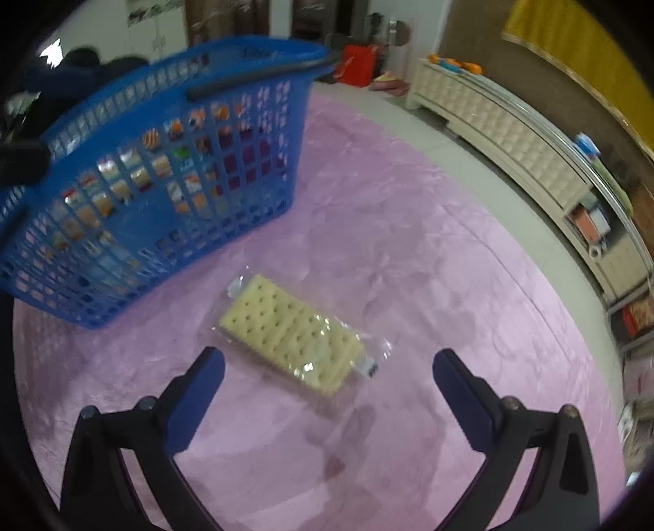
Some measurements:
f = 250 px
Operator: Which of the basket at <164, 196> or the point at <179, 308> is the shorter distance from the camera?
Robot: the basket at <164, 196>
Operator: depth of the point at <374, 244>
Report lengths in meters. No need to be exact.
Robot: 0.18 meters
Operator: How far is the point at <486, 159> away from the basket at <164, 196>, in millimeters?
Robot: 1478 millimeters
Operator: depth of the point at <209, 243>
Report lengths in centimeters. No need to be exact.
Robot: 16 centimeters
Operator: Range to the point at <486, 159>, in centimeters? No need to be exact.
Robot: 105 centimeters
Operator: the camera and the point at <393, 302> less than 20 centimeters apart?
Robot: yep
